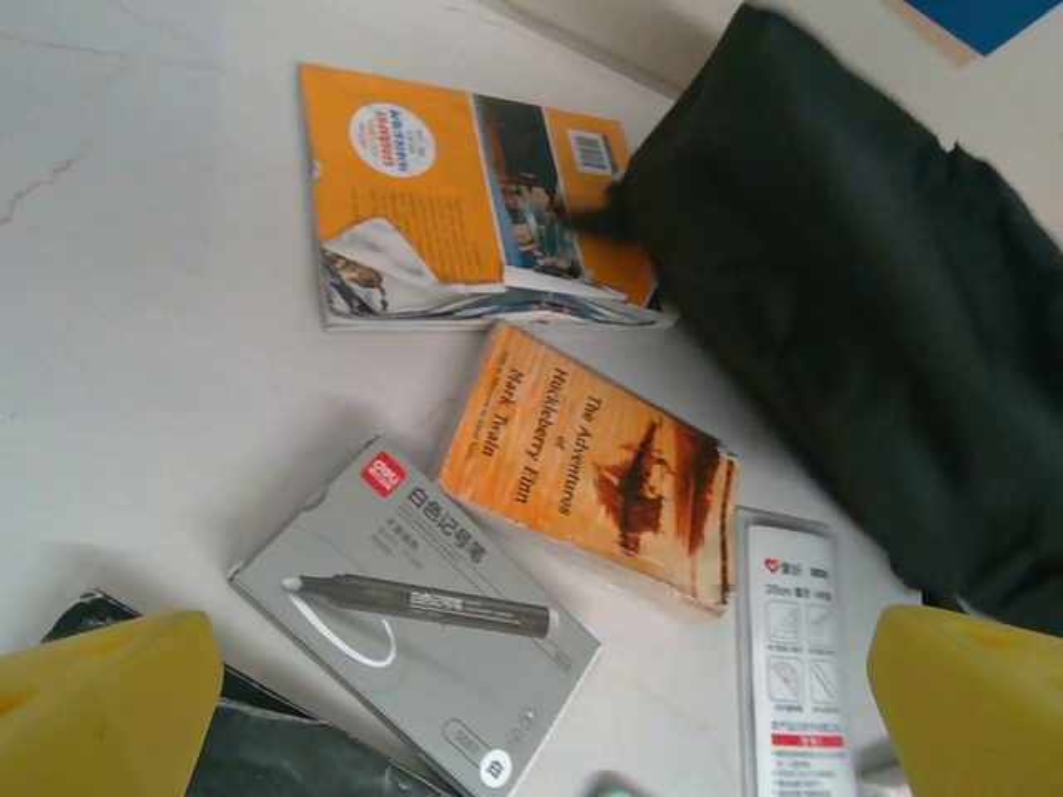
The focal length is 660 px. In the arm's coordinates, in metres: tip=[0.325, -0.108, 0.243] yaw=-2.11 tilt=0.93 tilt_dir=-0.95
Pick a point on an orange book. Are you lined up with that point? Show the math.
Orange book: at (555, 452)
Where the gripper would land, going straight down: (311, 651)
Offset right in the picture ≈ 0.114 m
Offset up in the picture ≈ 0.097 m
Picture right, in the arm's axes = (cos(yaw), sin(yaw)) = (cos(-2.11), sin(-2.11)) = (-0.513, -0.858)
Picture up, in the arm's axes = (-sin(yaw), cos(yaw)) = (0.858, -0.513)
Move = offset right * picture right + offset up * picture up = 0.114 * (-0.513, -0.858) + 0.097 * (0.858, -0.513) = (0.025, -0.148) m
Goal = tip + move = (0.325, -0.108) + (0.025, -0.148) = (0.350, -0.256) m
Distance to move = sqrt(0.025^2 + (-0.148)^2) = 0.150 m
Lined up (within 0.02 m)? 0.150 >= 0.02, so no
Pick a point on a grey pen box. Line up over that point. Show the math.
Grey pen box: at (477, 698)
Where the gripper would land, going straight down: (311, 651)
Offset right in the picture ≈ 0.070 m
Offset up in the picture ≈ -0.018 m
Picture right, in the arm's axes = (cos(yaw), sin(yaw)) = (cos(-2.11), sin(-2.11)) = (-0.513, -0.858)
Picture up, in the arm's axes = (-sin(yaw), cos(yaw)) = (0.858, -0.513)
Move = offset right * picture right + offset up * picture up = 0.070 * (-0.513, -0.858) + (-0.018) * (0.858, -0.513) = (-0.051, -0.051) m
Goal = tip + move = (0.325, -0.108) + (-0.051, -0.051) = (0.274, -0.159) m
Distance to move = sqrt((-0.051)^2 + (-0.051)^2) = 0.072 m
Already lined up (within 0.02 m)? 0.072 >= 0.02, so no
